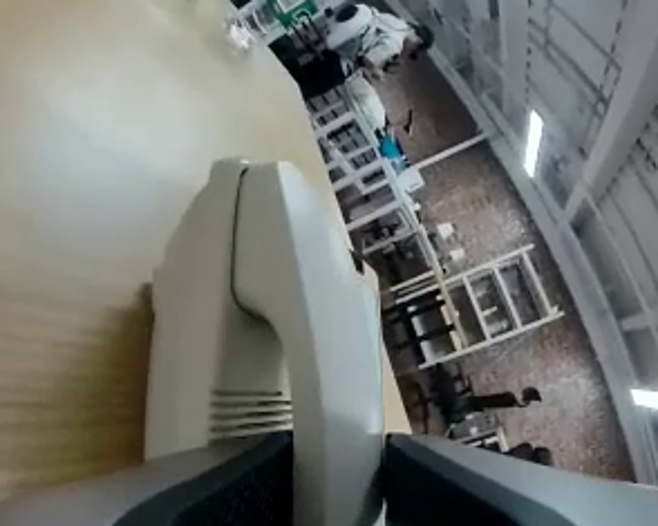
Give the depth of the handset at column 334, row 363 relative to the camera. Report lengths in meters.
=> 0.091 meters
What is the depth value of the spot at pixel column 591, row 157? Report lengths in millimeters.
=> 2814 millimeters
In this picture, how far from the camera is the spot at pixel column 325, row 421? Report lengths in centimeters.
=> 8.4 centimeters
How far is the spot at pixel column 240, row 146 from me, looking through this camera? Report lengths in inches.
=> 11.9 inches
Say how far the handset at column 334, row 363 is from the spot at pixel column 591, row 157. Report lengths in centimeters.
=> 395.4 centimeters
